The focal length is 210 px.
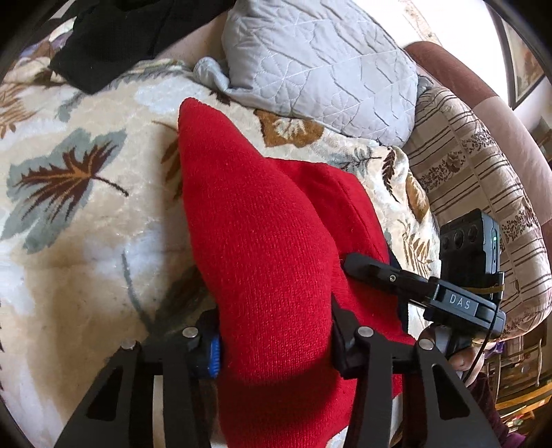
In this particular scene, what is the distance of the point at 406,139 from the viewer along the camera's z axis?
0.50m

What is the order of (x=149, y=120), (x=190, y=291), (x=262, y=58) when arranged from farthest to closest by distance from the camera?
1. (x=262, y=58)
2. (x=149, y=120)
3. (x=190, y=291)

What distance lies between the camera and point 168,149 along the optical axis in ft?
0.61

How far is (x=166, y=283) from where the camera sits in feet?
0.45

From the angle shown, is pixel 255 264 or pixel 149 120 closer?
pixel 255 264

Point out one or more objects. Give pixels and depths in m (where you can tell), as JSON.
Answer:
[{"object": "striped cushion", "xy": [483, 207]}, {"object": "black cloth", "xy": [114, 38]}, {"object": "small red knit garment", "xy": [262, 241], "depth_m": 0.088}, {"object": "grey quilted pillow", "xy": [317, 65], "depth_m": 0.249}, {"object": "leaf-patterned blanket", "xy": [69, 214]}]

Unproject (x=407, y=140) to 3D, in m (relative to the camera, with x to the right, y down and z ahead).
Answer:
(0.417, -0.307, 0.518)

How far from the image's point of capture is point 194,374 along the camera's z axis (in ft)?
0.20

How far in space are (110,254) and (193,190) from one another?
0.08 meters

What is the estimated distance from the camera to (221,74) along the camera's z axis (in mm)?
235

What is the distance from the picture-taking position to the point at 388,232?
1.054 ft

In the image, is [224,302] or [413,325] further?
[413,325]

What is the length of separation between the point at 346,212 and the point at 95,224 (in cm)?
20.7

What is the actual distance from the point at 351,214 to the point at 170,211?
152 mm

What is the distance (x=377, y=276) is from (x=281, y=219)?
93 millimetres

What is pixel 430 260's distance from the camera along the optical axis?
15.28 inches

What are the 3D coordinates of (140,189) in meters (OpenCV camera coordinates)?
(-0.117, -0.042, 0.154)

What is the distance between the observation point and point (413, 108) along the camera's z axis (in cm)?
44.2
